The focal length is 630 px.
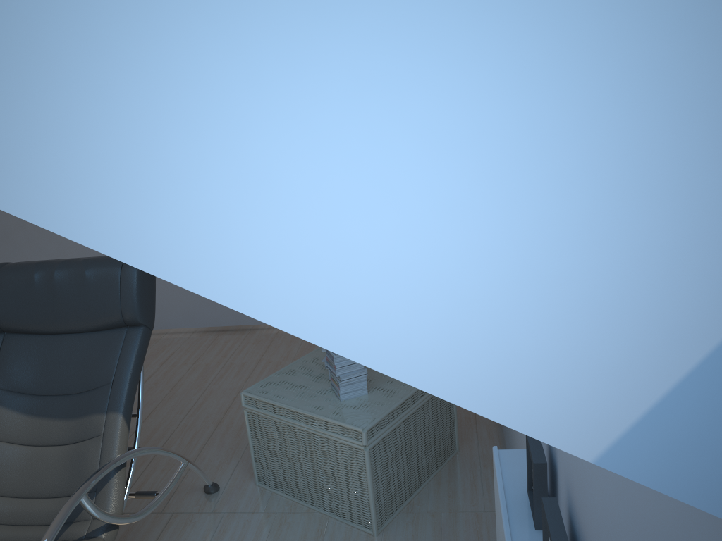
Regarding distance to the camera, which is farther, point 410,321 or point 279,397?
point 279,397

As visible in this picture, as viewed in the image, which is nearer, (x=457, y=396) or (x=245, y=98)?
(x=245, y=98)

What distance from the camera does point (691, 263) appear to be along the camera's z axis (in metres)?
0.37

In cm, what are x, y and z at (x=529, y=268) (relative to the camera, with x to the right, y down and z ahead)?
(10, 0, 38)

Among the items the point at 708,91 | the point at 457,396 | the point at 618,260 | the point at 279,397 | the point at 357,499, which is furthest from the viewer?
the point at 279,397

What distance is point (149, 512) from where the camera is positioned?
2.43 meters

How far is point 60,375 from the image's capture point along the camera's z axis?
254 centimetres

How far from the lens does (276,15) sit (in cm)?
36

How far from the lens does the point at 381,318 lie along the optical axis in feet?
1.32

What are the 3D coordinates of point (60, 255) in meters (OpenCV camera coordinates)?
(-2.50, -0.13, 5.19)

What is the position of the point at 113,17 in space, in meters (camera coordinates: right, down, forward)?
(-0.15, -0.15, 0.37)

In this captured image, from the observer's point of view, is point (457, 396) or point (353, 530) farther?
point (353, 530)

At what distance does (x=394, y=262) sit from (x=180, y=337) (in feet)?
16.5

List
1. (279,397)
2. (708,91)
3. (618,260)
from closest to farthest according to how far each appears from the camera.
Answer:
(708,91), (618,260), (279,397)

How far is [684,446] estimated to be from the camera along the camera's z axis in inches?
15.8

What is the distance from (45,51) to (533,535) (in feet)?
4.70

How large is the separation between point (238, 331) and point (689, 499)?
4.92 meters

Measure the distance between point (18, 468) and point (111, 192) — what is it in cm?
248

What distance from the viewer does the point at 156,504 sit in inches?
98.0

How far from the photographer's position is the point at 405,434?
2765 mm

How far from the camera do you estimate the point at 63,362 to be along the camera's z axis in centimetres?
256

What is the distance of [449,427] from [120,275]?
5.62ft

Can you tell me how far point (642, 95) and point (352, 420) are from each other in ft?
7.75
